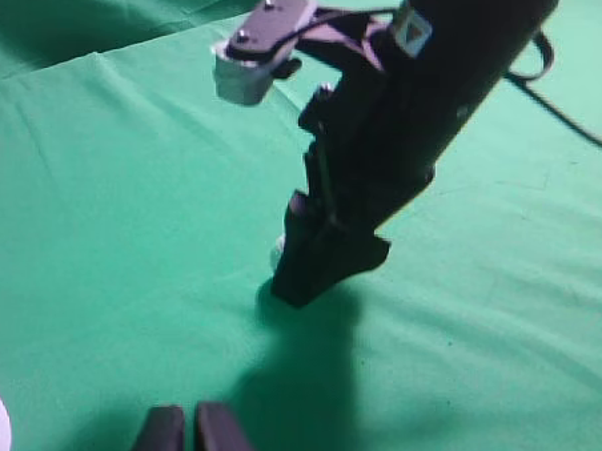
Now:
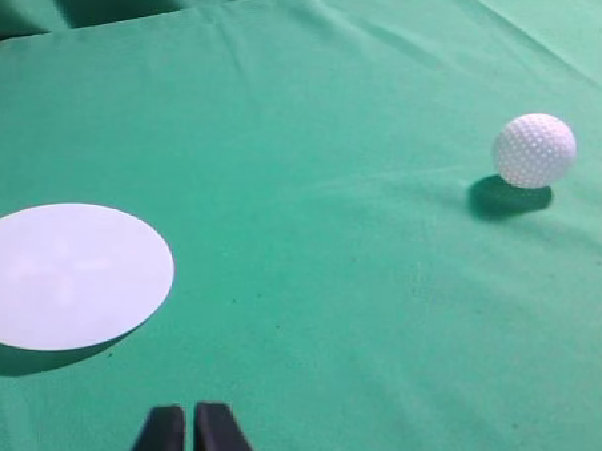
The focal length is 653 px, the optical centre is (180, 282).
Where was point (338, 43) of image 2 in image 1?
[135, 123]
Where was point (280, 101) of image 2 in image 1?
[88, 203]
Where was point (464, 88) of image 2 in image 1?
[248, 174]
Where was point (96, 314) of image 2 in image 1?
out of view
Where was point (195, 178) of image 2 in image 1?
[18, 310]
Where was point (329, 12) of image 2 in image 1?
[122, 84]
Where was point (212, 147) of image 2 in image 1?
[30, 267]
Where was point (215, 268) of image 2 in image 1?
[49, 418]
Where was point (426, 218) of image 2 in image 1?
[228, 332]
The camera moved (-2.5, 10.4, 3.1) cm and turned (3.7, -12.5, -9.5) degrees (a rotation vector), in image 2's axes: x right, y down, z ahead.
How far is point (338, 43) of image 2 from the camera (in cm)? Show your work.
Same point in image 1: (135, 123)
Lens distortion: small
Corrected for the turn = (135, 123) rotated by (-3.7, 12.5, 9.5) degrees = (301, 172)
Disparity in y = 172 - 43 = 129 px
Pixels from centre = 172 - 282 = -110 px
Depth = (focal length * move down - pixels from centre * move ahead) / disparity = (653 * 10.4 - (-110) * 3.1) / 129 = (6791.2 - (-341)) / 129 = 7132.2 / 129 = 55.3 cm
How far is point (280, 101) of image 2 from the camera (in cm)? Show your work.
Same point in image 1: (88, 203)
Lens distortion: small
Corrected for the turn = (88, 203) rotated by (-3.7, 12.5, 9.5) degrees = (241, 244)
Disparity in y = 244 - 101 = 143 px
Pixels from centre = 244 - 282 = -38 px
Depth = (focal length * move down - pixels from centre * move ahead) / disparity = (653 * 10.4 - (-38) * 3.1) / 143 = (6791.2 - (-117.8)) / 143 = 6909 / 143 = 48.3 cm
